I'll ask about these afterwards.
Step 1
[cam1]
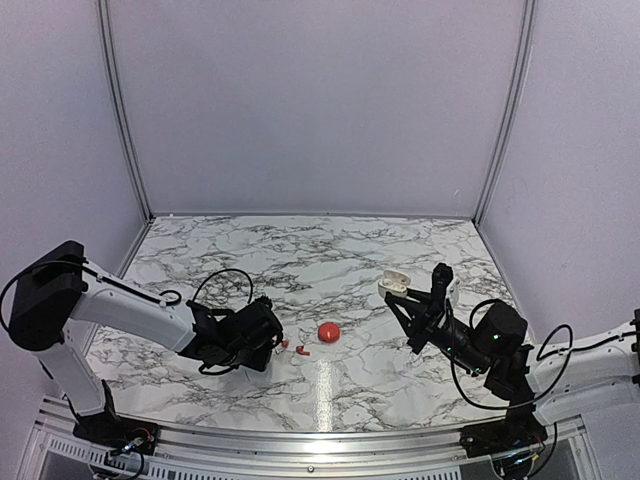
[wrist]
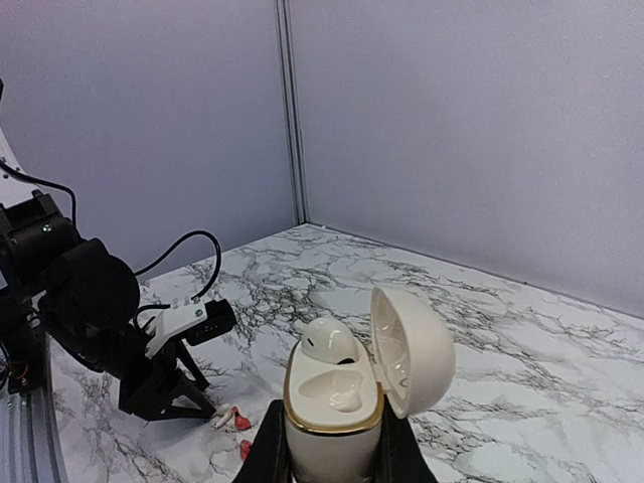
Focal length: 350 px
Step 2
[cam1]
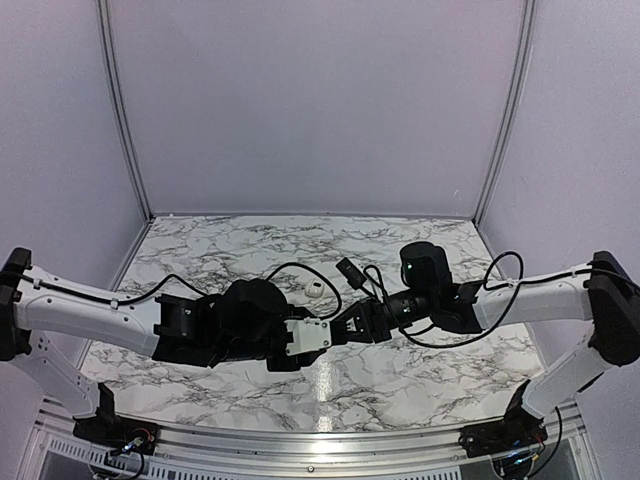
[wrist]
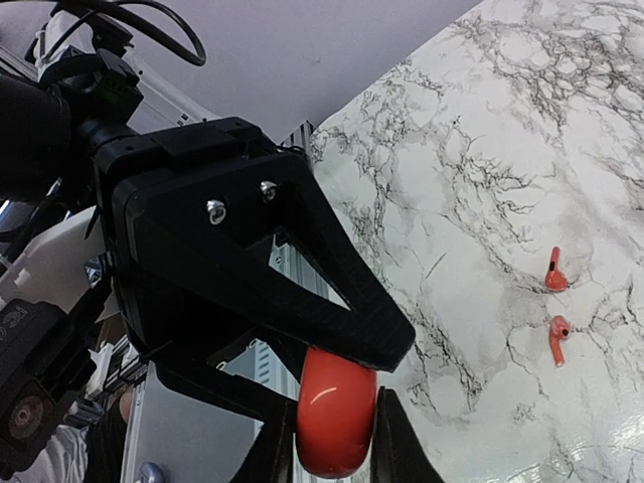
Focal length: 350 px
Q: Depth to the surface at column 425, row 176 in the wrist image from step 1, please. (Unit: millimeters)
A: It's roughly 691 mm from the lens.
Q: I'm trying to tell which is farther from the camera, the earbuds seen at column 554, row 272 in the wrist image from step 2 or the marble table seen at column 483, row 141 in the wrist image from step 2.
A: The more distant is the marble table.
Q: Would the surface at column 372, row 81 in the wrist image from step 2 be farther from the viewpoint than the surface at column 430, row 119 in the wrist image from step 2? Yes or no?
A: Yes
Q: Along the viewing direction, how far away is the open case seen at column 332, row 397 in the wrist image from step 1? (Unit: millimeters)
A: Roughly 72 mm.
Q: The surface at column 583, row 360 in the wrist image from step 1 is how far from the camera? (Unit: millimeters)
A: Roughly 335 mm.
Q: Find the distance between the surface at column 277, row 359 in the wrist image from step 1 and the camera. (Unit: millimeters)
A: Roughly 434 mm from the viewpoint.
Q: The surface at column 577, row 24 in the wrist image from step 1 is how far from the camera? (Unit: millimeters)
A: The camera is 362 mm from the surface at column 577, row 24 in the wrist image from step 1.
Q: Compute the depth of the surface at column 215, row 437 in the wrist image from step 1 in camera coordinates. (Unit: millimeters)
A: Estimated at 313 mm.
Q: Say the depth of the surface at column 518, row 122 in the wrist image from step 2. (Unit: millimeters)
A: It's 297 mm away.
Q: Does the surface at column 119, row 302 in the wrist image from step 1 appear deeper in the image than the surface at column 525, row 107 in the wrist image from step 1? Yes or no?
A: No
